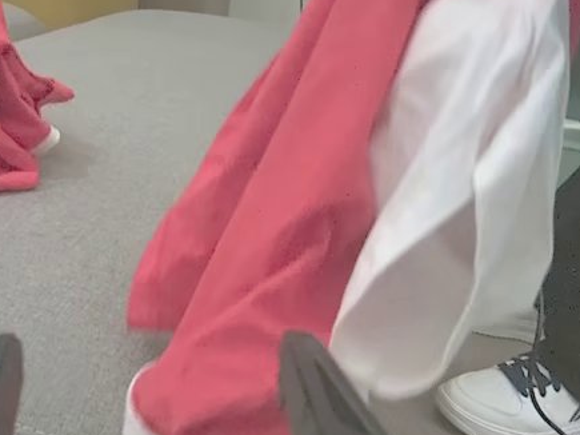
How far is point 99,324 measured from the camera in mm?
335

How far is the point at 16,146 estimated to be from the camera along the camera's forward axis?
42.5 centimetres

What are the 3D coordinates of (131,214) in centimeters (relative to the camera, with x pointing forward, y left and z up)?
(42.5, 10.5, 0.3)

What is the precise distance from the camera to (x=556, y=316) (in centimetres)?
86.0

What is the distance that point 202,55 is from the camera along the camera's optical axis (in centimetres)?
87.1

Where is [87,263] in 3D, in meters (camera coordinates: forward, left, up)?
(0.373, 0.120, -0.026)

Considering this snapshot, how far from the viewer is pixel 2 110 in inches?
16.53

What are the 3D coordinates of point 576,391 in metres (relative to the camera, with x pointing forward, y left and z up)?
(0.853, -0.346, -0.215)

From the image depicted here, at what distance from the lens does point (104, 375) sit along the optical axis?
12.24 inches

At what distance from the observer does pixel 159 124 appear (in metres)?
0.583

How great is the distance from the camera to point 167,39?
0.929 meters

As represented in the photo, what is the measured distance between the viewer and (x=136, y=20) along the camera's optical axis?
106.6cm
